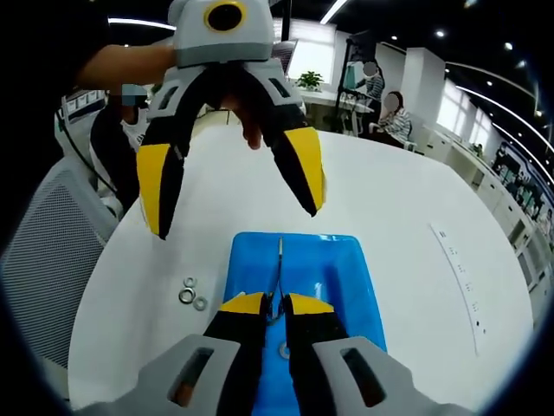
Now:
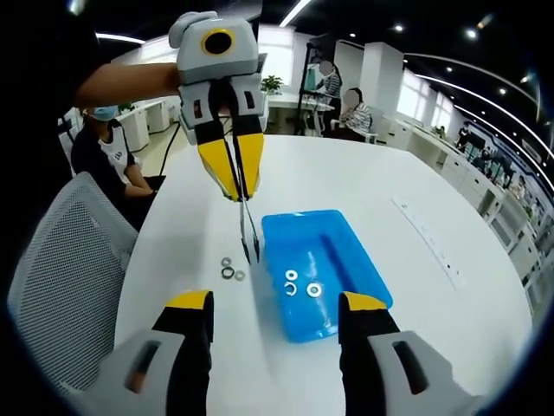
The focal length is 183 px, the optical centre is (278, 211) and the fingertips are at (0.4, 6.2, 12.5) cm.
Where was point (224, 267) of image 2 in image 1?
[186, 288]
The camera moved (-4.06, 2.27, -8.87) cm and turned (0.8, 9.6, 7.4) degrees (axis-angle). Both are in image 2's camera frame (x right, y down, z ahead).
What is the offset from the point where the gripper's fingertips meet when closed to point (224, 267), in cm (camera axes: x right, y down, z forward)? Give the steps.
In image 1: (186, 288)
Lens distortion: too large to triangulate
Estimated depth: about 24.0 cm
Right of the camera: about -7.6 cm
Down from the camera: about 7.8 cm
Offset = (right, down, depth) - fingertips = (-7.6, 7.8, 24.0) - (0.4, 6.2, 12.5) = (-8.0, 1.6, 11.5) cm
If I closed now, would that point be between the fingertips? no
